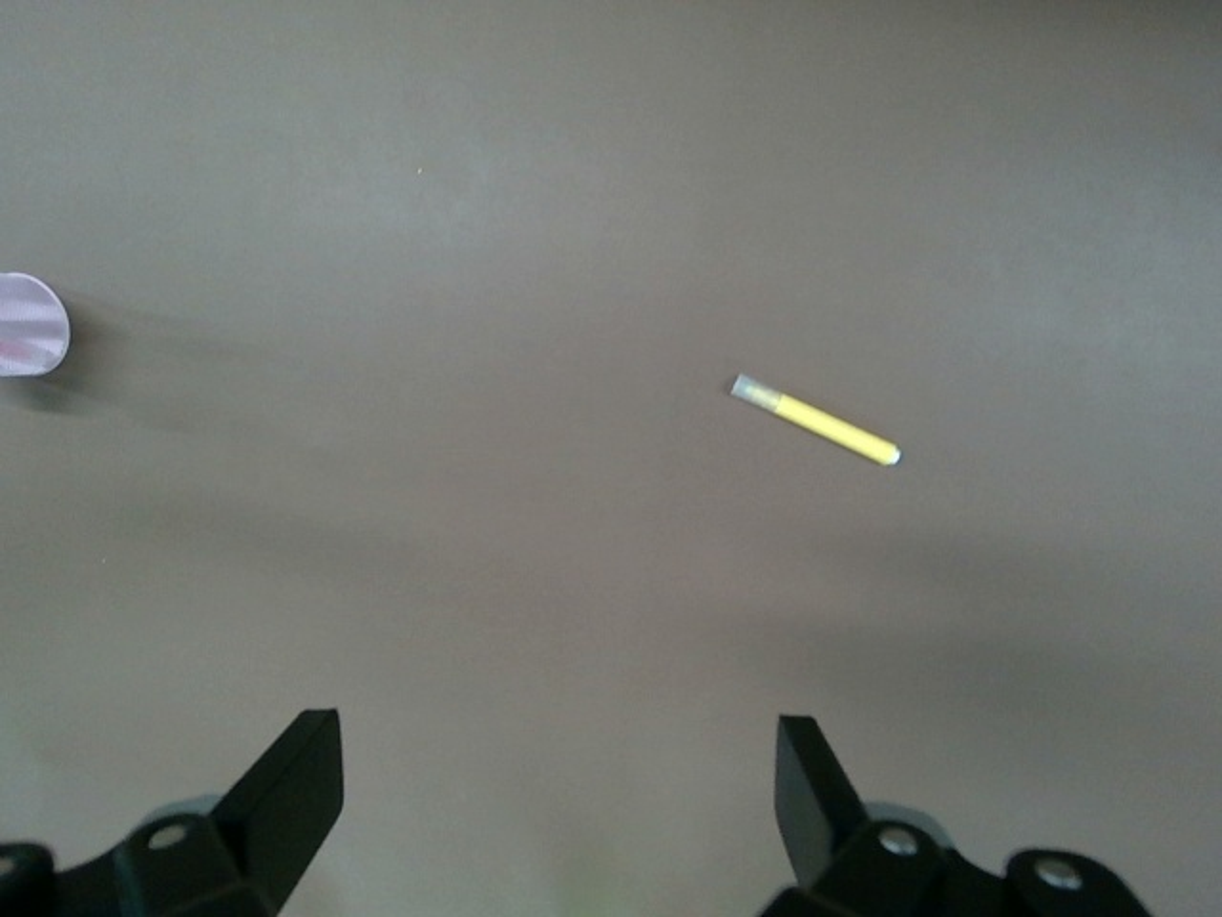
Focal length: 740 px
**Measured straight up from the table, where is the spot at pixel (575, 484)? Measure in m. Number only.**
0.000

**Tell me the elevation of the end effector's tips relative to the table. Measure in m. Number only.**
0.412

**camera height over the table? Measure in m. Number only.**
0.561

